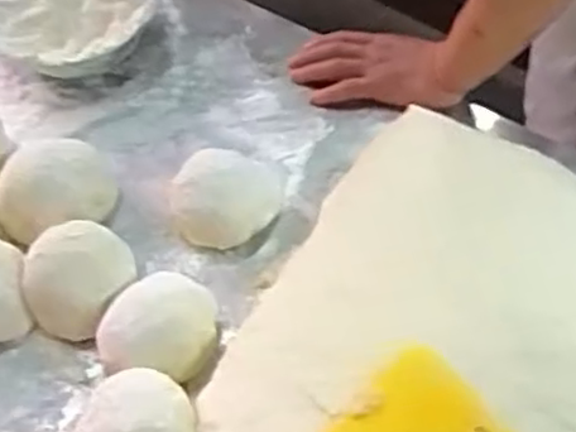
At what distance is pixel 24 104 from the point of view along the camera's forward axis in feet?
2.890

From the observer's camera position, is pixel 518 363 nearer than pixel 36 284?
Yes

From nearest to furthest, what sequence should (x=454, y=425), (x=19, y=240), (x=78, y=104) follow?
(x=454, y=425), (x=19, y=240), (x=78, y=104)

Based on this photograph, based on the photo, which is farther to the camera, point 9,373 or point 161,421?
point 9,373

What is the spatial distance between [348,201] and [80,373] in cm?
27.2

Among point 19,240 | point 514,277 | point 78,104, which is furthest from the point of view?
point 78,104

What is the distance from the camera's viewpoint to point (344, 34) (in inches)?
35.22

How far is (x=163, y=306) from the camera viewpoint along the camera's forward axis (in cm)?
65.1

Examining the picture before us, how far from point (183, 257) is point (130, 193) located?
9.8cm

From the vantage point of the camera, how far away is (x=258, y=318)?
676 mm

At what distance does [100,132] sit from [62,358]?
265mm

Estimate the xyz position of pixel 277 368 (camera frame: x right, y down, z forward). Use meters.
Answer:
(-0.008, 0.113, 0.624)

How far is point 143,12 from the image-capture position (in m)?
0.880

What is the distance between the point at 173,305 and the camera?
0.652m

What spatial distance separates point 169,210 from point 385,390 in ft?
0.936

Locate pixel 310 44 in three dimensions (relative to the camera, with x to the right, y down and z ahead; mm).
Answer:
(24, -184, 907)

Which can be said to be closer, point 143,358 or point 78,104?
point 143,358

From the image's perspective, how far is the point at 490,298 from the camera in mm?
619

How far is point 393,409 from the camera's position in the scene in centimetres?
56.7

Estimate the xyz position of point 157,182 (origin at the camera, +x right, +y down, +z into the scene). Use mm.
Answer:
(-125, -32, 801)

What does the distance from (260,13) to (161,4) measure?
11.8 centimetres

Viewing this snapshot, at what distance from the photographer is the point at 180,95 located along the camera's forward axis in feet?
2.892

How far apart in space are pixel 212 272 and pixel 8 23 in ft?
1.242
